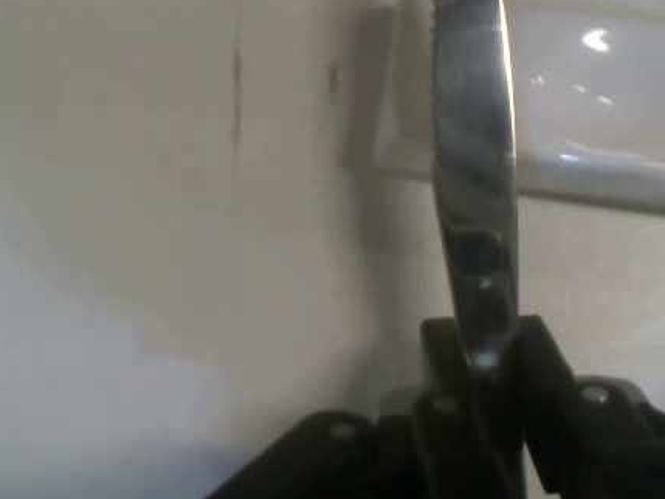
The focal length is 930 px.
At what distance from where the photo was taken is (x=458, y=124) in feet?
0.52

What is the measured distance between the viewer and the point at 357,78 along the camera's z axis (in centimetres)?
21.9

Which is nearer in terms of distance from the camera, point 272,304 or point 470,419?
point 470,419

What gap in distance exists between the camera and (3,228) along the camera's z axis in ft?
0.69

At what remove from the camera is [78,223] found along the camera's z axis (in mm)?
211

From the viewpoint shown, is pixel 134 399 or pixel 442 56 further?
pixel 134 399

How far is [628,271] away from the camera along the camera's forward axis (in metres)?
0.21

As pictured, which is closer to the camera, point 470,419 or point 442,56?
point 470,419

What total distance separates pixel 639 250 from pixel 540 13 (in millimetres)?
58

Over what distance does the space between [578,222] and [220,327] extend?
85 mm

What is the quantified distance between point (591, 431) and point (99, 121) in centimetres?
13.5

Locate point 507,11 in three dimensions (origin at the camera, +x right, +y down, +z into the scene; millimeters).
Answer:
(39, -54, 211)

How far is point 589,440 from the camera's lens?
0.406 feet

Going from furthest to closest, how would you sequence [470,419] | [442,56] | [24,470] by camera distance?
[24,470] > [442,56] > [470,419]

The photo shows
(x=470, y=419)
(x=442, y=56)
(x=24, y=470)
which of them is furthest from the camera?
(x=24, y=470)

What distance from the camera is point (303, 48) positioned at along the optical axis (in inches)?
8.66

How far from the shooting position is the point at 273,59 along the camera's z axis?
0.22 metres

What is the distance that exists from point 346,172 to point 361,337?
3.8 centimetres

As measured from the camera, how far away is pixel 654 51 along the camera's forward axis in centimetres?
21.1

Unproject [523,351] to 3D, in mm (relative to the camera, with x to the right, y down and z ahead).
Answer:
(33, 17, 163)

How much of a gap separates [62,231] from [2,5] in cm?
5.6

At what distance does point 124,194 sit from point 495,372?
0.10 meters

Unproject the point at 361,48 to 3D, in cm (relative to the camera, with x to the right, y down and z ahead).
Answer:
(0.7, -4.8, 22.0)
